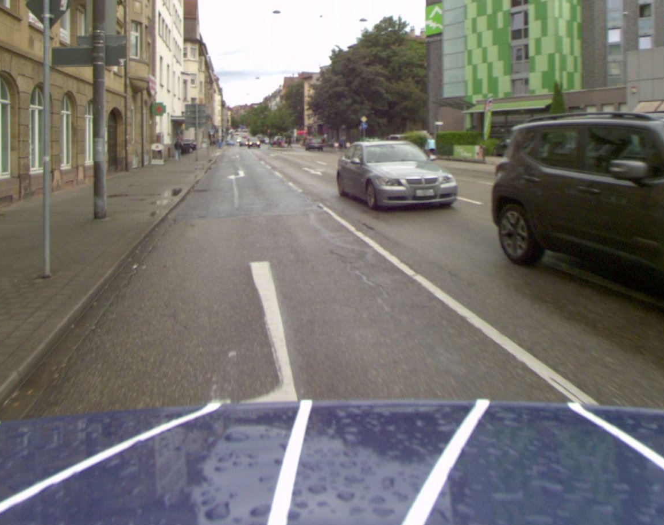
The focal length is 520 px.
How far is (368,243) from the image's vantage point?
8509 mm

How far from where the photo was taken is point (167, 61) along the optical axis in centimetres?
3421

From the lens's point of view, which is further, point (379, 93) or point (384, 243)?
point (379, 93)

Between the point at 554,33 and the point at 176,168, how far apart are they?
94.1 feet

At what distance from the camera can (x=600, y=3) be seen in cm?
3736

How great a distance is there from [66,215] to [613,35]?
139ft

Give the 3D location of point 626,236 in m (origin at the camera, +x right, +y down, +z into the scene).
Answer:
(2.38, -0.23, 4.40)

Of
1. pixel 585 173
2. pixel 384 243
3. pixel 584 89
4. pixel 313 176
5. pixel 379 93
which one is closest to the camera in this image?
pixel 585 173

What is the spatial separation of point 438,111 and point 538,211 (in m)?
46.1

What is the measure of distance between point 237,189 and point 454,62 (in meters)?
33.7

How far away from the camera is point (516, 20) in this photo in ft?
128

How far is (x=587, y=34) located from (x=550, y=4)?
14.2 ft

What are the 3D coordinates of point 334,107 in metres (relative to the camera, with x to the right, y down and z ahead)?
(0.39, -20.49, 66.85)

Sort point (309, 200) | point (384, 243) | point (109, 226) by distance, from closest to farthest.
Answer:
point (384, 243) → point (109, 226) → point (309, 200)

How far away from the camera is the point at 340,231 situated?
9.55m

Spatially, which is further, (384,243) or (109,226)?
(109,226)

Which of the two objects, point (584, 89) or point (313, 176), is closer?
point (313, 176)

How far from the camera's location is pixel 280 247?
8.05 meters

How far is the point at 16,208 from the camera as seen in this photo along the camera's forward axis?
38.1 ft

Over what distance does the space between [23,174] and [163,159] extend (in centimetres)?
2314

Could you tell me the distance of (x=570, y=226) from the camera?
5.08m

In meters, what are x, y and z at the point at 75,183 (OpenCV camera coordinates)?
(-7.92, -2.41, 15.68)

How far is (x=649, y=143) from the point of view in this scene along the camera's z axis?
4316 mm
